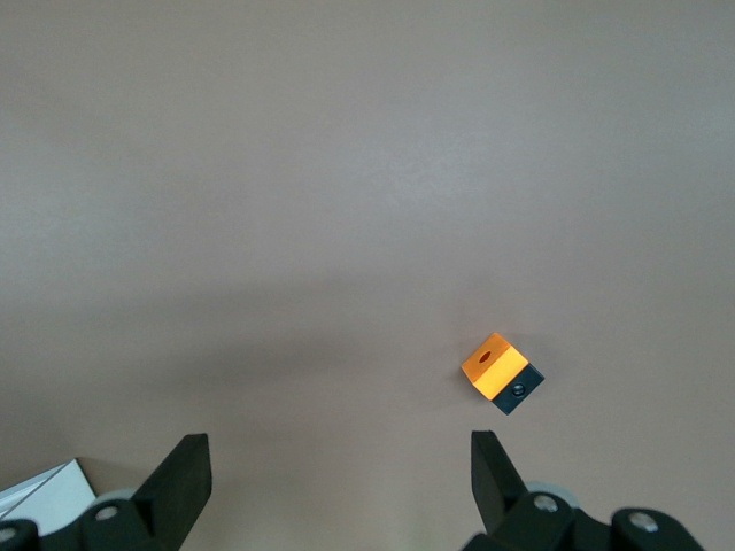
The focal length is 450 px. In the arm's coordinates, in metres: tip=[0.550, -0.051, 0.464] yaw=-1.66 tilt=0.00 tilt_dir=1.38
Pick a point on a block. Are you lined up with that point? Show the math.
Block: at (496, 367)
Spot straight below the gripper: (360, 281)
Error right in the picture: about 0.174 m
Error up in the picture: about -0.106 m
Picture right, in the arm's axes = (cos(yaw), sin(yaw)) = (cos(-1.66), sin(-1.66)) = (-0.089, -0.996)
Picture up, in the arm's axes = (-sin(yaw), cos(yaw)) = (0.996, -0.089)
Move = error right * picture right + error up * picture up = 0.174 * (-0.089, -0.996) + (-0.106) * (0.996, -0.089) = (-0.121, -0.164) m
Target = tip + move = (0.550, -0.051) + (-0.121, -0.164) = (0.429, -0.215) m
Distance to move = sqrt((-0.121)^2 + (-0.164)^2) = 0.204 m
Lined up (within 0.02 m)? 0.204 >= 0.02, so no
